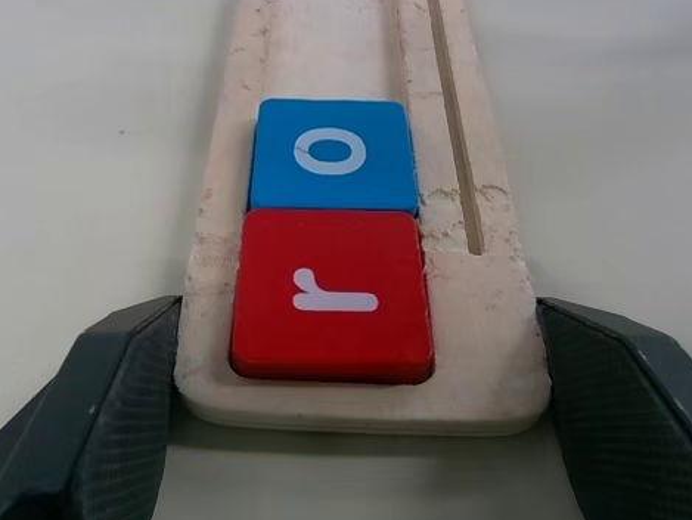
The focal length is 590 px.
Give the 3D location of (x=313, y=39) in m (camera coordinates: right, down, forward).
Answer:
(-0.009, -0.058, 0.156)

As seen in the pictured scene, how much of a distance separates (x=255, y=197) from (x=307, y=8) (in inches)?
3.25

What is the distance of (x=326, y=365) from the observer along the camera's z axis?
0.09m

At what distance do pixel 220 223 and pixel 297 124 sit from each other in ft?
0.09

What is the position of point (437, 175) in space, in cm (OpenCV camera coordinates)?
(1.9, -1.7, 12.1)

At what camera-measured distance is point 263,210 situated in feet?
0.34

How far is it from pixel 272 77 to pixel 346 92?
1.9 cm

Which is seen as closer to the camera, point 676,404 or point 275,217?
point 676,404

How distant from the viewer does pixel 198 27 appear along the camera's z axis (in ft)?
0.56

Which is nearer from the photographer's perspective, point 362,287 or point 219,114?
point 362,287

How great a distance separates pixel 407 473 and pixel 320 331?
2.8cm

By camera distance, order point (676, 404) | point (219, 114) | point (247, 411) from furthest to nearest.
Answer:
point (219, 114) → point (247, 411) → point (676, 404)

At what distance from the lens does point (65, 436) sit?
5.9 centimetres

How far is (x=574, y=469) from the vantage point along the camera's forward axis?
0.274 ft

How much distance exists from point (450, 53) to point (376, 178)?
5.5 centimetres

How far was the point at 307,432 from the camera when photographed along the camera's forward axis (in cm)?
9.7

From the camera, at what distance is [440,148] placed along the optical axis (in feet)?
0.41

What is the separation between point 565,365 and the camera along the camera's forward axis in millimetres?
89

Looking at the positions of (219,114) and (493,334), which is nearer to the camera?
(493,334)

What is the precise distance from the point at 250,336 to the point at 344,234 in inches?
1.01

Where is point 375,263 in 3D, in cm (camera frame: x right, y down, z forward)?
(0.5, 0.1, 9.9)

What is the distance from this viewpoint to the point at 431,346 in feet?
0.30

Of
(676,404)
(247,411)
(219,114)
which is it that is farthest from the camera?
(219,114)
